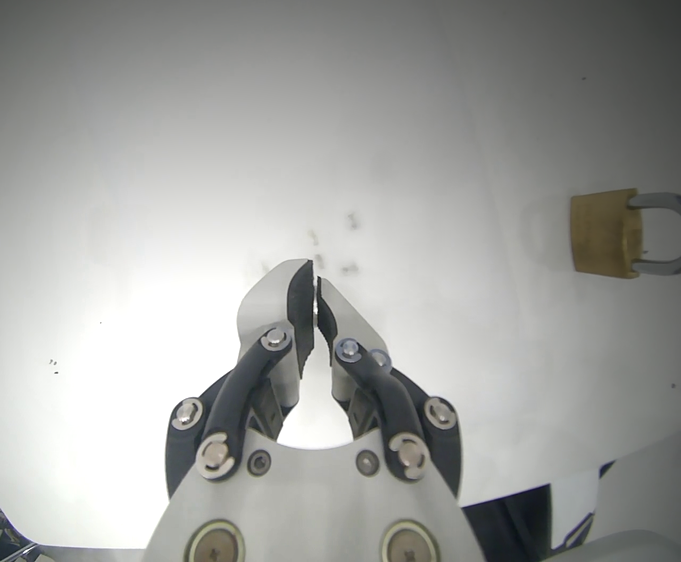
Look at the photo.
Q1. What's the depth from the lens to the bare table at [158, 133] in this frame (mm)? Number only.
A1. 142

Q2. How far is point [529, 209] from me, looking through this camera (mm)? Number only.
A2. 142

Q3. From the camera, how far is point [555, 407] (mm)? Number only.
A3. 163

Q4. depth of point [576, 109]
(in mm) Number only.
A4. 132

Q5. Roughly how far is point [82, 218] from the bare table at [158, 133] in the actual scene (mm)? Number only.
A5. 74

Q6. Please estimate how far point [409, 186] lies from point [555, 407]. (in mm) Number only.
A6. 179

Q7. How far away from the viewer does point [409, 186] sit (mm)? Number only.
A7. 142

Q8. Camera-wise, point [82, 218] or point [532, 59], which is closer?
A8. point [532, 59]

